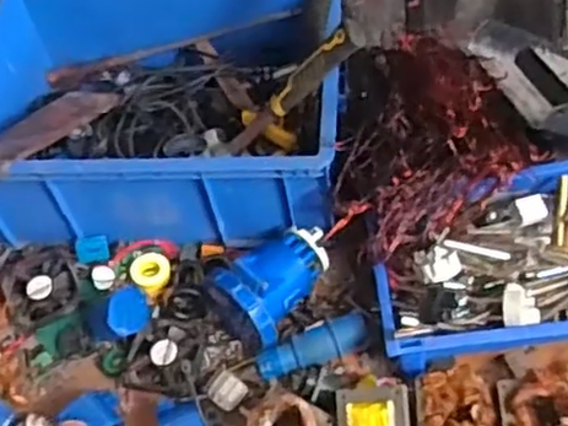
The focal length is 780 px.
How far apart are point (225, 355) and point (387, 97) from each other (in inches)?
14.26

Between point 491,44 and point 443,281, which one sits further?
point 491,44

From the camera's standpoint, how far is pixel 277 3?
117.7 centimetres

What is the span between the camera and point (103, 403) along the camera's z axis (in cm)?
90.4

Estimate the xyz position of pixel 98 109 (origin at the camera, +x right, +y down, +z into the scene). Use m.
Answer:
(-0.249, -0.141, 1.078)

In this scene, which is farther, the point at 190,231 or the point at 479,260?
the point at 190,231

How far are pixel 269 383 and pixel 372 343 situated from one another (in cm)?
12.6

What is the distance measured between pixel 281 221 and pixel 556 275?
1.066 ft

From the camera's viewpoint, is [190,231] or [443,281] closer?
[443,281]

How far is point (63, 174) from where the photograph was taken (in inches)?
36.13

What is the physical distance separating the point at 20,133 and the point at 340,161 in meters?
0.436

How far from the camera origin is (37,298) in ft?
3.228

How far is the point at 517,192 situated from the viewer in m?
0.927

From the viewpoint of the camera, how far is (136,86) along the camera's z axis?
1.140 m

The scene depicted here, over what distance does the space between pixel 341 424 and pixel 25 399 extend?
377mm

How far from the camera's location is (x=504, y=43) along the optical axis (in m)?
1.035

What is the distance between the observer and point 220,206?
94.4cm

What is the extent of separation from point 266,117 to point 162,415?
39.3 centimetres

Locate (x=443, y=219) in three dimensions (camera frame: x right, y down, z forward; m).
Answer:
(0.191, 0.007, 0.923)

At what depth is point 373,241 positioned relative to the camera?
0.889 metres

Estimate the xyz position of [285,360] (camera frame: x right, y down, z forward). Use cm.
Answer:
(0.3, 16.6, 90.4)
